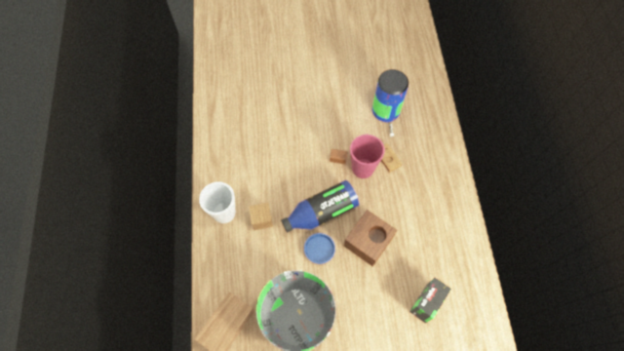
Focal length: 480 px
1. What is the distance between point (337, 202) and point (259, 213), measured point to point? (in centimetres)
16.2 cm
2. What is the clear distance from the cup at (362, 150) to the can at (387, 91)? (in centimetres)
9.3 cm
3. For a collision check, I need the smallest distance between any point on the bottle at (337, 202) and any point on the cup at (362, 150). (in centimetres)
3.3 cm
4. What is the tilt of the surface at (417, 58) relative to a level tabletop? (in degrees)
0°
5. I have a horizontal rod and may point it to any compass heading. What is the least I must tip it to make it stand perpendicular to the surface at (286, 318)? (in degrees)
90°
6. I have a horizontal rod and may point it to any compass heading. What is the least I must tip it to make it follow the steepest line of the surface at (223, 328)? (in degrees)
0°
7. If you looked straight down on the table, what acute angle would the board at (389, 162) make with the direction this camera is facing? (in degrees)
30°
